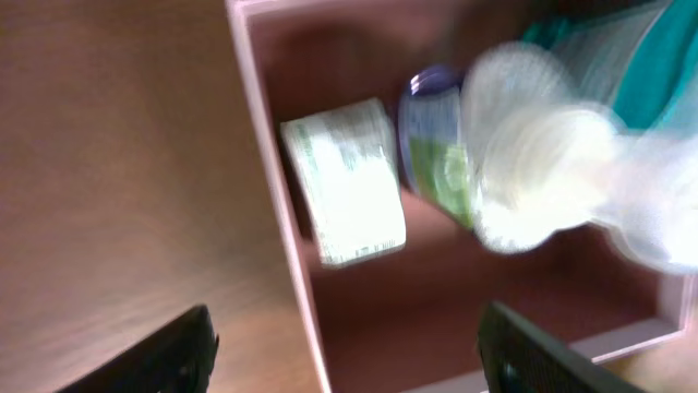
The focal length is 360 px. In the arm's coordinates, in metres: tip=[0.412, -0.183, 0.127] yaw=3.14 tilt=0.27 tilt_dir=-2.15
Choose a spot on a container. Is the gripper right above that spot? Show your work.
Container: pixel (333, 52)
Where the gripper would land: (317, 201)
Offset right in the picture ≈ 0.010 m
Offset up in the picture ≈ 0.090 m
Picture right, in the arm's axes = (cos(yaw), sin(yaw)) = (cos(3.14), sin(3.14)) = (-1.000, 0.002)
Picture up, in the arm's axes = (-sin(yaw), cos(yaw)) = (-0.002, -1.000)
Move = offset right * picture right + offset up * picture up = 0.010 * (-1.000, 0.002) + 0.090 * (-0.002, -1.000) = (-0.010, -0.090) m
Goal = tip + move = (0.412, -0.183) + (-0.010, -0.090) = (0.402, -0.273) m
Length of the move = sqrt((-0.010)^2 + (-0.090)^2) = 0.091 m
Lined up (within 0.02 m)? 0.091 >= 0.02, so no
